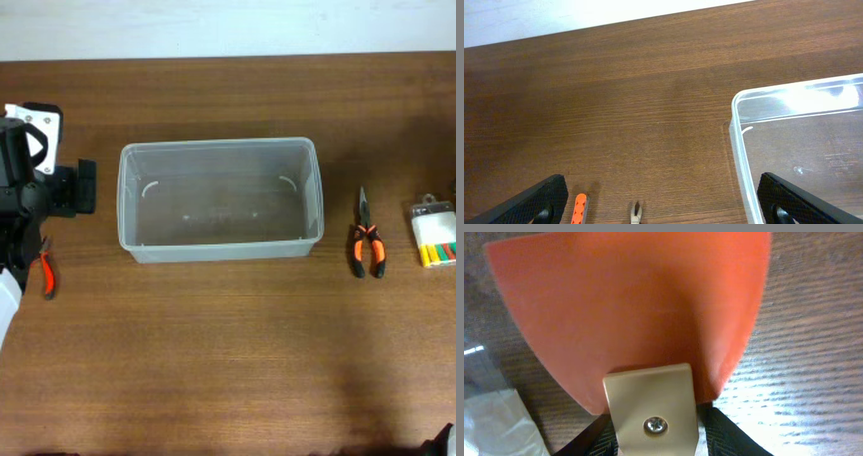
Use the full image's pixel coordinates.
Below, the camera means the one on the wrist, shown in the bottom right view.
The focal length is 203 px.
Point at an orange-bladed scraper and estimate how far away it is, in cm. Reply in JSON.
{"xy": [639, 306], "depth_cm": 8.3}
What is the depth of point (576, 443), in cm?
6.1
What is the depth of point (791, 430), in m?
0.099
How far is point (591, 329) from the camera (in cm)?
8.6
